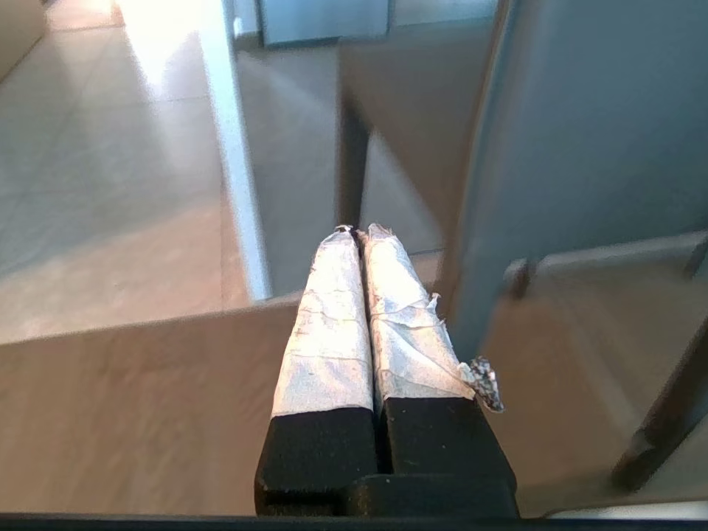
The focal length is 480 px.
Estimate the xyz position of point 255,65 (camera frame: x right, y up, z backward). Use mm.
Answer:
(-464, 934, -2207)

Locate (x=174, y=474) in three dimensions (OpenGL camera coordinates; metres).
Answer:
(-0.308, -0.358, -0.787)

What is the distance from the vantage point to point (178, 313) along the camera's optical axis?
1.053 metres

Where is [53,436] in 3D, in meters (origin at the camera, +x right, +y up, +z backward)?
(-0.554, -0.315, -0.828)

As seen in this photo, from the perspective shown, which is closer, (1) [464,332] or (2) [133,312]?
(1) [464,332]

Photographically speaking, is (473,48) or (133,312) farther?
(133,312)

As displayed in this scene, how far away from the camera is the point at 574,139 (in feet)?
0.994

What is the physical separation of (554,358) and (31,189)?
1.556 metres

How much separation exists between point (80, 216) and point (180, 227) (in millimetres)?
314

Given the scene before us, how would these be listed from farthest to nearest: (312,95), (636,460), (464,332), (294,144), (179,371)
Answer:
(312,95)
(294,144)
(179,371)
(636,460)
(464,332)

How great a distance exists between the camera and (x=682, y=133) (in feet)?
1.046

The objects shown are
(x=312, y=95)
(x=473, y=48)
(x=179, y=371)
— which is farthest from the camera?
(x=312, y=95)

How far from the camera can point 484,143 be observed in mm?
302

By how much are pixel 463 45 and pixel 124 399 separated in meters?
0.837

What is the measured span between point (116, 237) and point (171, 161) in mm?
404

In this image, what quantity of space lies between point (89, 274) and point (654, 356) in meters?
1.277

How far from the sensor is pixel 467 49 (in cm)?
60.0

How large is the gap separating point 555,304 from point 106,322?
39.53 inches

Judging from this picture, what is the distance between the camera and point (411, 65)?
578 millimetres

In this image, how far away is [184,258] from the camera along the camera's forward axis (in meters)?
1.197

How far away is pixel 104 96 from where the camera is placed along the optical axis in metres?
1.976

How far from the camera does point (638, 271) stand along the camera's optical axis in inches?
46.27
